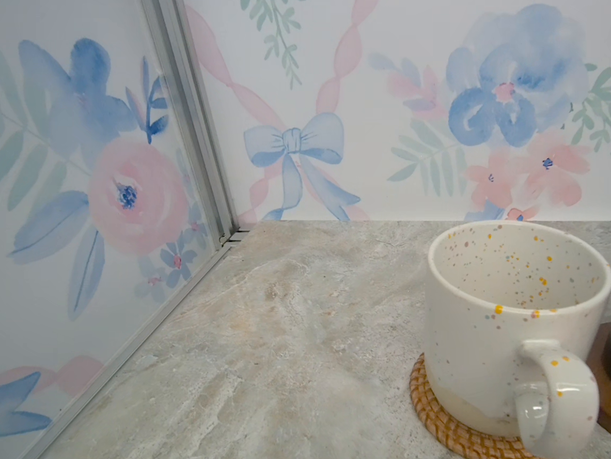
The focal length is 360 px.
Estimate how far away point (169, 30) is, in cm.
41.2
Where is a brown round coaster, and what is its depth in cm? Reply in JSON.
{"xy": [498, 452], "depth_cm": 20.5}
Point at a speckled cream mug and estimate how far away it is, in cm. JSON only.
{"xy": [519, 282], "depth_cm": 23.3}
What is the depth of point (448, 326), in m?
0.180
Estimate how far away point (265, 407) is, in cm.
25.1
